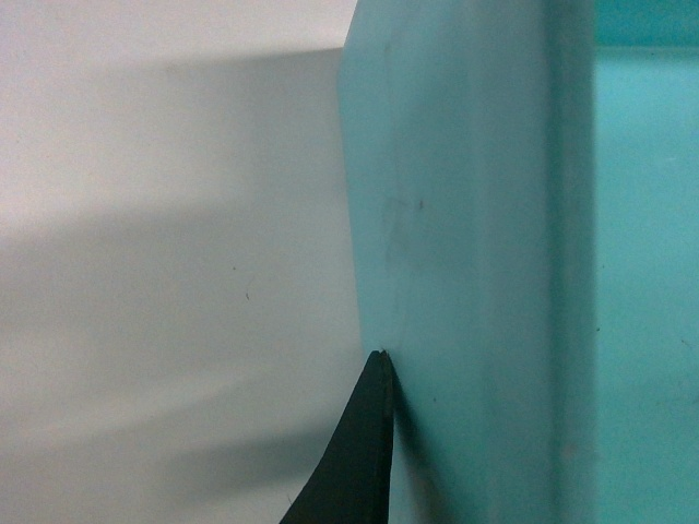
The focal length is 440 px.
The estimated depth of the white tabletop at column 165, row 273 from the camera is 11.1 cm.
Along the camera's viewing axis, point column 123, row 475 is 11.3 cm out.
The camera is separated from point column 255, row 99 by 11.3 cm.
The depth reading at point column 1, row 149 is 10.1 cm.
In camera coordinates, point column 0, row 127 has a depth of 10.1 cm.
